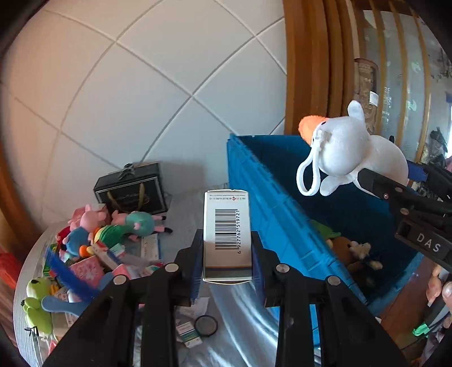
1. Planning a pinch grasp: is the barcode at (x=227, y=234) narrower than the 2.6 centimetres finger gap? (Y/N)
Y.
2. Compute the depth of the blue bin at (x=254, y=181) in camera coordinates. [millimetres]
326
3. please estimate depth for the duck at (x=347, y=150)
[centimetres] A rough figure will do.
9
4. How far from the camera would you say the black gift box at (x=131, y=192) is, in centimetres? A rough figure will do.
58
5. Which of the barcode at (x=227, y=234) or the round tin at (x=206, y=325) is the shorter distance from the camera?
barcode
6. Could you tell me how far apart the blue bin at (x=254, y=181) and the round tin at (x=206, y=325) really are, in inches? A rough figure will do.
13
